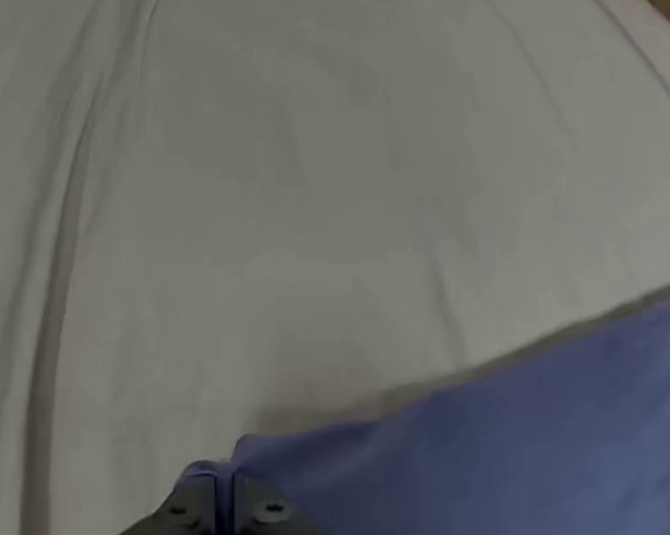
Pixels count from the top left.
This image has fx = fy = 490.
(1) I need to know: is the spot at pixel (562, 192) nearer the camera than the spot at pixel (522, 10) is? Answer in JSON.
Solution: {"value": true}
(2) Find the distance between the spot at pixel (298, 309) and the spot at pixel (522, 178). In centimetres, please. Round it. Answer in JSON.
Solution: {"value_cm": 15}
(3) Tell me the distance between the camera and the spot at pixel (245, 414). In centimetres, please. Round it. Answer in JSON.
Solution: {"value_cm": 15}
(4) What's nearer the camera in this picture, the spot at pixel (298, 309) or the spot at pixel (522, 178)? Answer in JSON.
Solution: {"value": "spot at pixel (298, 309)"}
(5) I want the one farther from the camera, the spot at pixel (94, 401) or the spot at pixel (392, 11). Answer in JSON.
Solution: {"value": "spot at pixel (392, 11)"}
